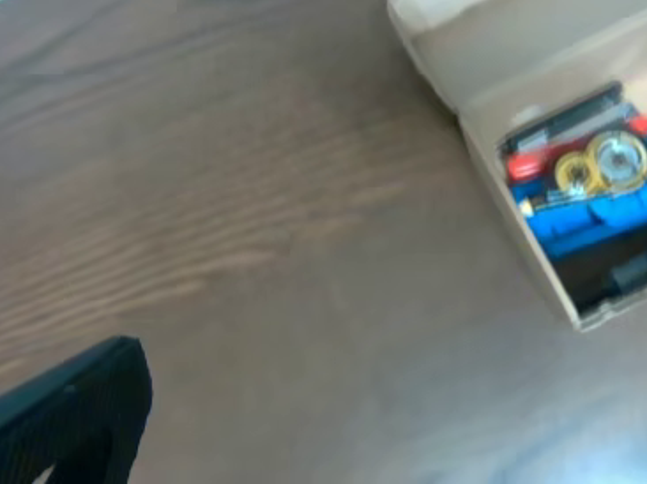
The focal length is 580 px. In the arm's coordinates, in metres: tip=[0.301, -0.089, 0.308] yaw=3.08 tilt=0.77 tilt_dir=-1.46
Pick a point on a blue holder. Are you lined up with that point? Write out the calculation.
Blue holder: at (577, 225)
Spot straight below the gripper: (483, 349)
Offset right in the image ≈ 0.066 m
Offset up in the image ≈ 0.079 m
Image right, in the arm's axes = (cos(yaw), sin(yaw)) = (cos(3.08), sin(3.08)) = (-0.998, 0.062)
Image up, in the arm's axes = (-sin(yaw), cos(yaw)) = (-0.062, -0.998)
Move = offset right × image right + offset up × image up = 0.066 × (-0.998, 0.062) + 0.079 × (-0.062, -0.998) = (-0.071, -0.075) m
Target = tip + move = (0.301, -0.089) + (-0.071, -0.075) = (0.230, -0.164) m
Length of the move = √((-0.071)² + (-0.075)²) = 0.103 m
Lined up (within 0.02 m)? 0.103 ≥ 0.02, so no
